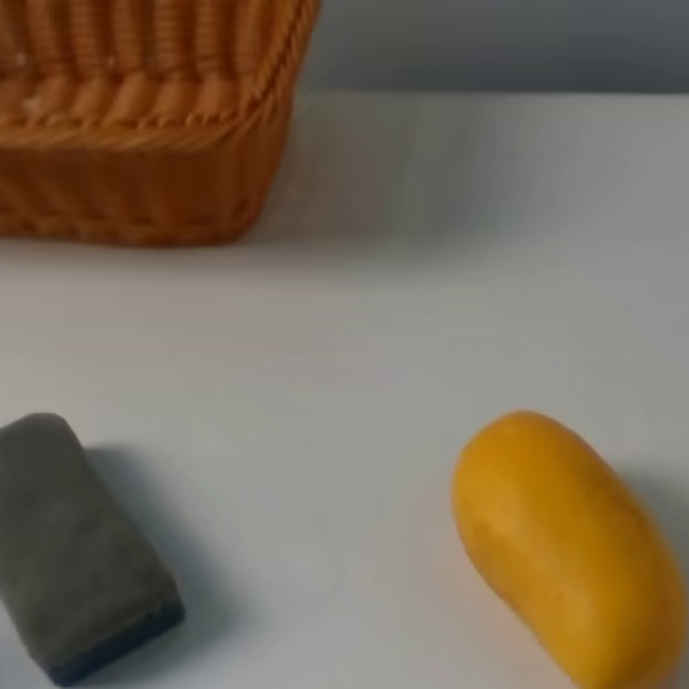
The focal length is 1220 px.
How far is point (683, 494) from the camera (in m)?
0.474
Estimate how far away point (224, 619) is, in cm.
45.0
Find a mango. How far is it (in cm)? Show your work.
Location: (569, 550)
Edges: (474, 438), (673, 670)
Apparent span = √((673 - 474)² + (670 - 438)²) = 306 px
Physical span ≈ 10.6 cm
Distance from the camera = focal length · physical span / apparent span = 1220 · 10.6 / 306 = 42.3 cm
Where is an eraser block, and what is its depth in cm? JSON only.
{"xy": [59, 542], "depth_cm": 44.4}
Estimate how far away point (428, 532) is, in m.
0.469
